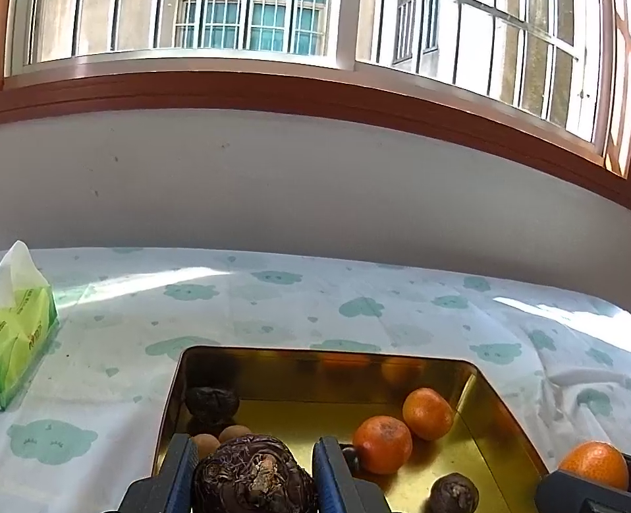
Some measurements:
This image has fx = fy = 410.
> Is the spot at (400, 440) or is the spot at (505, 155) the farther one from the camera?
spot at (505, 155)
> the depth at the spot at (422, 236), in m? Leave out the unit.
0.769
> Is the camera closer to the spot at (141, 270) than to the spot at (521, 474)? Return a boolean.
False
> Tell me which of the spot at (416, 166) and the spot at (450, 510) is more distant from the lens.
spot at (416, 166)
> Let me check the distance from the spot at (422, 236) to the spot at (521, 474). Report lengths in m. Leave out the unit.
0.578
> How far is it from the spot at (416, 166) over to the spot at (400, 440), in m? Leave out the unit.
0.576
